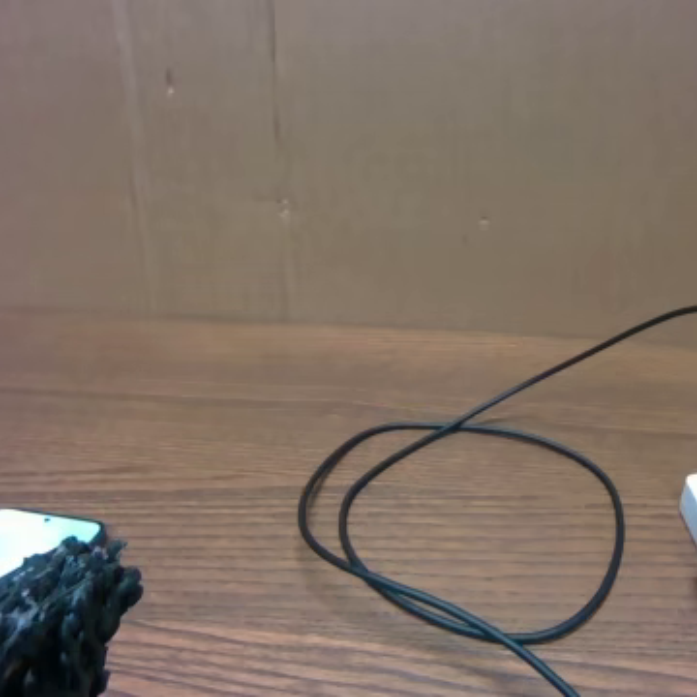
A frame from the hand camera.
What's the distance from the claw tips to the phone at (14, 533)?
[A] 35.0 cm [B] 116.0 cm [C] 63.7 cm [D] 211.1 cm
[A] 35.0 cm
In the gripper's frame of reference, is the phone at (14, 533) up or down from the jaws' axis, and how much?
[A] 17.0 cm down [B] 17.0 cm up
[A] 17.0 cm down
